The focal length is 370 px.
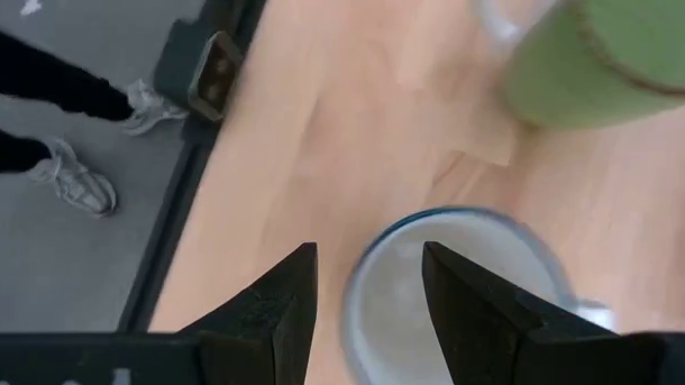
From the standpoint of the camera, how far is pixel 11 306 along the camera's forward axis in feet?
3.493

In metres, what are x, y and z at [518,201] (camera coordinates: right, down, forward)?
(0.116, 0.006, 0.239)

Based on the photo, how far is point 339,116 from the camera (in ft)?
0.799

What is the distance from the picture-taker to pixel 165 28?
111.0cm

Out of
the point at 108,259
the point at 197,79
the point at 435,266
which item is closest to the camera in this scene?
the point at 435,266

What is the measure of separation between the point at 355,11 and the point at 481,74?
9.6cm

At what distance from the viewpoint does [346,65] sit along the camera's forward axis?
0.246m

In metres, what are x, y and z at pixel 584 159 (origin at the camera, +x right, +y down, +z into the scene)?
(0.161, -0.022, 0.241)

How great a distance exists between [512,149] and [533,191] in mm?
31

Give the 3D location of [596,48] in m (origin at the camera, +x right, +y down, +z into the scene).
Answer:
(0.102, -0.058, 0.145)

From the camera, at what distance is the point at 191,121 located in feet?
0.778

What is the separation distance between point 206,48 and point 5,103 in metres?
1.336

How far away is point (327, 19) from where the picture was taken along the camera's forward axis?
0.249m

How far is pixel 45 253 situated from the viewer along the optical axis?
107.4 centimetres

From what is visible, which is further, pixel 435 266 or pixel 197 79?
pixel 197 79

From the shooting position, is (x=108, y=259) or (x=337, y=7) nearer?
(x=337, y=7)

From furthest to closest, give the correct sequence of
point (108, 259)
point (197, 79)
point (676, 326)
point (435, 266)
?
point (108, 259)
point (676, 326)
point (197, 79)
point (435, 266)

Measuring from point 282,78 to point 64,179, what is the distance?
1076 millimetres

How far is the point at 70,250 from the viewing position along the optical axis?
1074mm

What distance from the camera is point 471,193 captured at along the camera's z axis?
0.239 meters

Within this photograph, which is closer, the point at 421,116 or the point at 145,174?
the point at 421,116

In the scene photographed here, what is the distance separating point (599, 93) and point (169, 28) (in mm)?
1239

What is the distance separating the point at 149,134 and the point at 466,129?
43.14 inches
